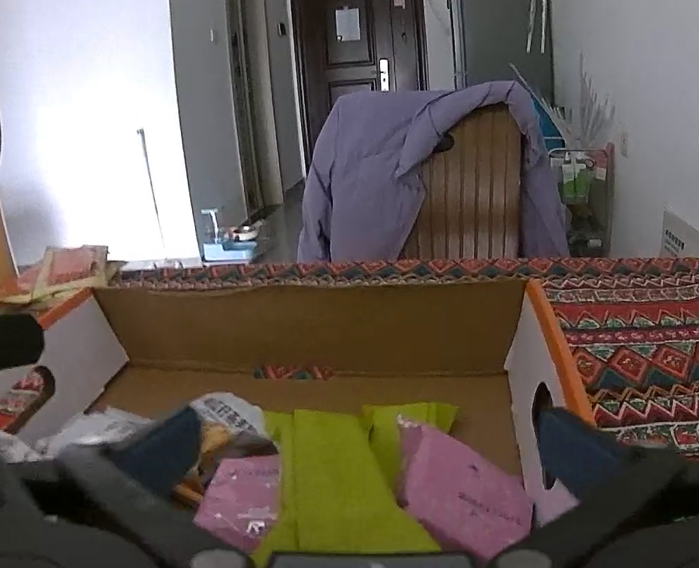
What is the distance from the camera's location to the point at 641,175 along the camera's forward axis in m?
1.450

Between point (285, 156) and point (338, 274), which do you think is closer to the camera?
point (338, 274)

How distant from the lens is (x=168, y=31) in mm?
2382

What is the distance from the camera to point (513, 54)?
2614mm

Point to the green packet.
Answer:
[344,483]

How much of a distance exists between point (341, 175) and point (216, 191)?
7.018ft

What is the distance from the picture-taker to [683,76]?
1.069 m

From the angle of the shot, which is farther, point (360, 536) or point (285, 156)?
point (285, 156)

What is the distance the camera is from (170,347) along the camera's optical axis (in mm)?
383

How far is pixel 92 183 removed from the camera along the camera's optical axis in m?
2.751

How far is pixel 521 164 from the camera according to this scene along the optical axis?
1.016 meters

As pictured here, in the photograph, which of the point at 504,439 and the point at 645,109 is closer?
the point at 504,439

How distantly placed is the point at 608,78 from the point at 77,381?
1.969 metres

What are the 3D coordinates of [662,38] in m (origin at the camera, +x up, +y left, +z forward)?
(0.690, -0.864, 1.143)

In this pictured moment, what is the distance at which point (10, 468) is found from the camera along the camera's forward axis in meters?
0.070

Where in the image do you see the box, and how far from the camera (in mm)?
[316, 329], 355 mm

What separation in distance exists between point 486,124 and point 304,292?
32.13 inches

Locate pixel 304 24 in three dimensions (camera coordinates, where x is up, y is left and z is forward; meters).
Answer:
(2.352, 0.426, 4.307)

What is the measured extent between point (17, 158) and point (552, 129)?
3.072 metres
